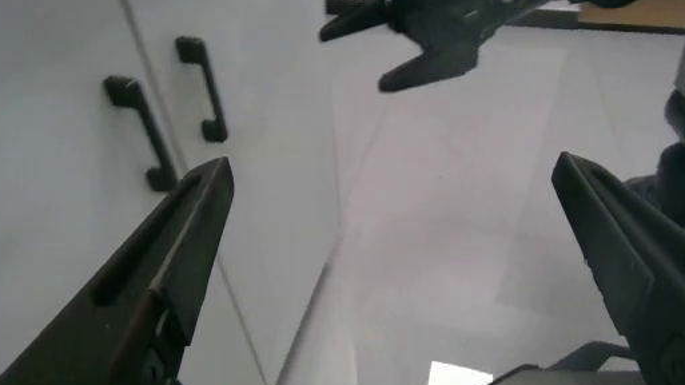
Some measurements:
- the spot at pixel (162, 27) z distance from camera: 0.365 m.
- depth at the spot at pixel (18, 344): 0.289 m.
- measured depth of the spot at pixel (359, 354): 0.853 m.
